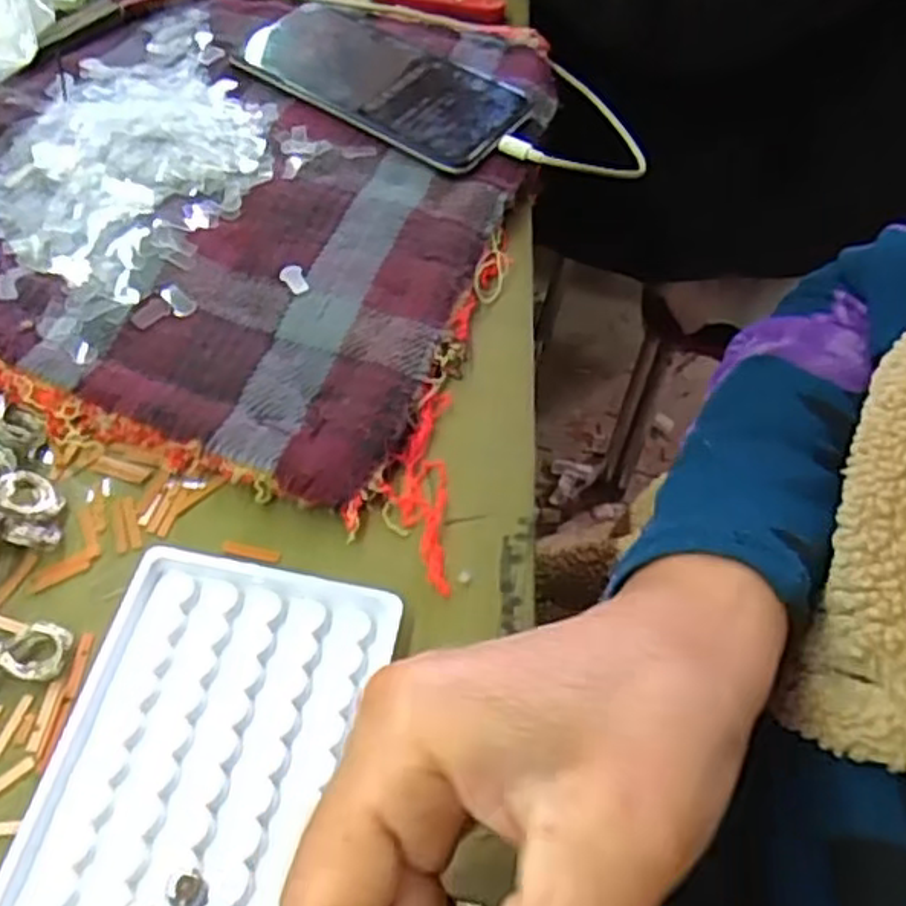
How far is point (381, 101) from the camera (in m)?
0.488
